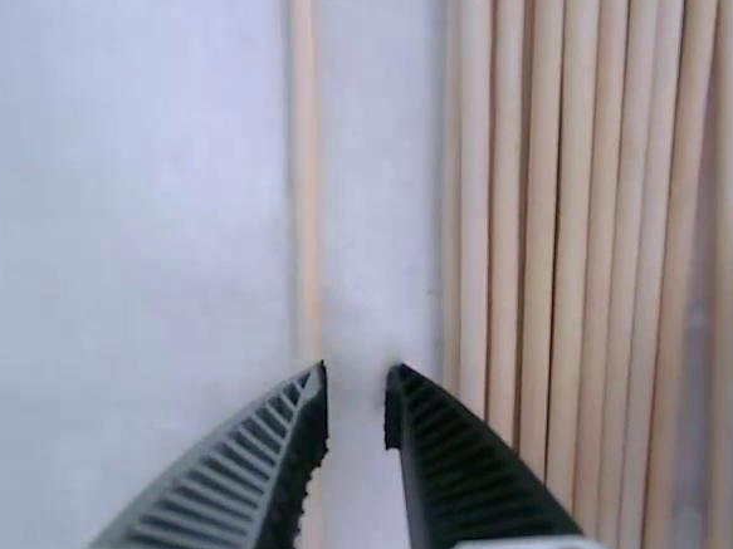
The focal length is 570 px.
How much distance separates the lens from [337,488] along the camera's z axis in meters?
0.14

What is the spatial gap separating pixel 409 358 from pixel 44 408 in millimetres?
94

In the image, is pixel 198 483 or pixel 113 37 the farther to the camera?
pixel 113 37

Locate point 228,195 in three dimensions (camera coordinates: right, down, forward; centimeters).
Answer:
(-3.3, -1.9, 13.7)

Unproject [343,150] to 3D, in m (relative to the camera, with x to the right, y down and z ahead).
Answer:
(-0.005, -0.029, 0.134)

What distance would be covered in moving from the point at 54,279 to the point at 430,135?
9.9cm

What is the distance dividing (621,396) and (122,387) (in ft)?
0.40

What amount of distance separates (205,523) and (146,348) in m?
0.07

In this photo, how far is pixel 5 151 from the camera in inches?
5.43

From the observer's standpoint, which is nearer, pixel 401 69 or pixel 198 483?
pixel 198 483

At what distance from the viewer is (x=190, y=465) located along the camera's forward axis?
95 millimetres

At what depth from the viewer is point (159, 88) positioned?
135mm

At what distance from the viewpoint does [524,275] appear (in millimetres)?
134

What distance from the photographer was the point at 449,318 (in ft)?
0.45

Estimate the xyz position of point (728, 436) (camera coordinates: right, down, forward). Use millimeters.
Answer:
(84, 38, 132)

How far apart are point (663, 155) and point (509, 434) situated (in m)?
0.07

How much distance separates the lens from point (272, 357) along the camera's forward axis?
5.53 inches

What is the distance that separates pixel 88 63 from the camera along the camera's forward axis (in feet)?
0.44

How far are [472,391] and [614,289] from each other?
41 millimetres

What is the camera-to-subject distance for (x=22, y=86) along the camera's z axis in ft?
0.45

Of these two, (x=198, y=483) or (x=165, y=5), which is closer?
(x=198, y=483)
